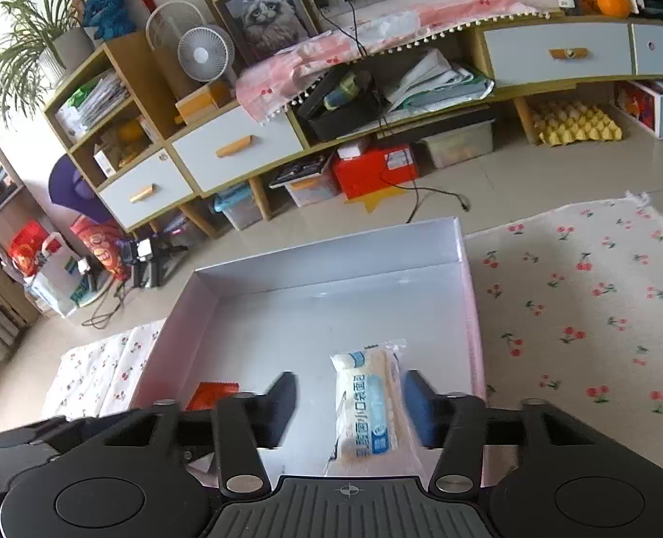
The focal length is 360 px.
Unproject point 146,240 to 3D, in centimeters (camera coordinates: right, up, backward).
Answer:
(-66.9, 11.2, -117.2)

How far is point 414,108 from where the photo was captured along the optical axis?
0.84 m

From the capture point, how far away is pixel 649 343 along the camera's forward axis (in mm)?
154

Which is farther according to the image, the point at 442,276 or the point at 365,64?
the point at 365,64

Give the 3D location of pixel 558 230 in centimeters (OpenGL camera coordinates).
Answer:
(18.6, 3.5, -25.1)

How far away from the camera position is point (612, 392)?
151 millimetres

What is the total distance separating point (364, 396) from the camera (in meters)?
0.18

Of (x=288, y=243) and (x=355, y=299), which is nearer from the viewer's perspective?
(x=355, y=299)

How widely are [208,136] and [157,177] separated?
246mm

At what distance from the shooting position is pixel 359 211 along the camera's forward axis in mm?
999

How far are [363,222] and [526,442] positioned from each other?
904 mm

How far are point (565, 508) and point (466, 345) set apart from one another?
0.18 m

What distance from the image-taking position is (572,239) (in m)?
0.24

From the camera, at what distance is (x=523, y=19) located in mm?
632

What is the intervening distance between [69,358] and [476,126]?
107.9cm

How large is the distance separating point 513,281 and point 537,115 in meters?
0.98

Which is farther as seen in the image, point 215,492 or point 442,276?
point 442,276

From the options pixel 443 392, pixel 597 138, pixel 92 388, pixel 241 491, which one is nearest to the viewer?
pixel 241 491

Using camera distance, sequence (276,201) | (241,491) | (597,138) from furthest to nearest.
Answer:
(276,201) → (597,138) → (241,491)

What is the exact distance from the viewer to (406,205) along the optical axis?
0.93 meters

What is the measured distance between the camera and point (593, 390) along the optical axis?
158 mm

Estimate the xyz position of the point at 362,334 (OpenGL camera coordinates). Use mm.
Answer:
(23, -48, -261)

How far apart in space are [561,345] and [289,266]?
22.5 cm
